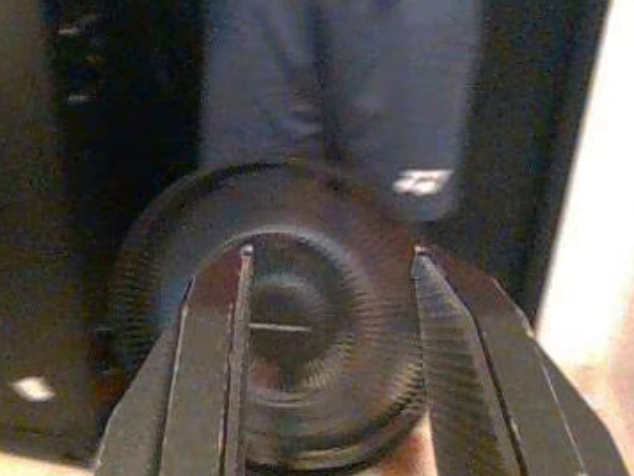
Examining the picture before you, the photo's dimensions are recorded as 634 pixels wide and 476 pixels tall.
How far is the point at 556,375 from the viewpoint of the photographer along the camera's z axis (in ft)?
0.271

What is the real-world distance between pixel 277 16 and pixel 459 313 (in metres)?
0.806

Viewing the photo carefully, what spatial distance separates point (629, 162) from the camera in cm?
111.9

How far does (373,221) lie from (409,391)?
0.179 m

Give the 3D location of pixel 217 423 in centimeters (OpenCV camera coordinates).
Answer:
(-1.0, 1.9, 7.5)

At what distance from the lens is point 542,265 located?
1.248 meters

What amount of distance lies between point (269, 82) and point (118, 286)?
32.3 centimetres

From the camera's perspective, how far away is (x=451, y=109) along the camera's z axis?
2.952 feet

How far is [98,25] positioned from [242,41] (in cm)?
17.6

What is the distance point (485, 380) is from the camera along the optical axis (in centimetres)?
8.3

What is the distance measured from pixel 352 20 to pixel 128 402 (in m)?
0.804

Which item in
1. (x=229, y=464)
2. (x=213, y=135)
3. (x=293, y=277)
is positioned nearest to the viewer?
(x=229, y=464)

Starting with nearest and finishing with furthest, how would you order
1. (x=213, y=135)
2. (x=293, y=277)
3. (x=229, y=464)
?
(x=229, y=464) → (x=293, y=277) → (x=213, y=135)

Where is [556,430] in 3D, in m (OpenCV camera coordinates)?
(0.024, 0.019, 0.076)

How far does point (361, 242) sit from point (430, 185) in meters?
0.258

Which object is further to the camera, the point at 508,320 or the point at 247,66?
the point at 247,66

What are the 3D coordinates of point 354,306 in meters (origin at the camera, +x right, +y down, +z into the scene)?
(0.036, 0.067, 0.729)

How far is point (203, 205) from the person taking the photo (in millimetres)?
739

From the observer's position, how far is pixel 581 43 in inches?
41.74

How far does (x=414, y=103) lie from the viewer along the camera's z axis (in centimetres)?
88.0

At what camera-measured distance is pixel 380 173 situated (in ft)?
3.056

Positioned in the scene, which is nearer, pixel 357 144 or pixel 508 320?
pixel 508 320

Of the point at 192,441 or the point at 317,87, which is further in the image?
the point at 317,87
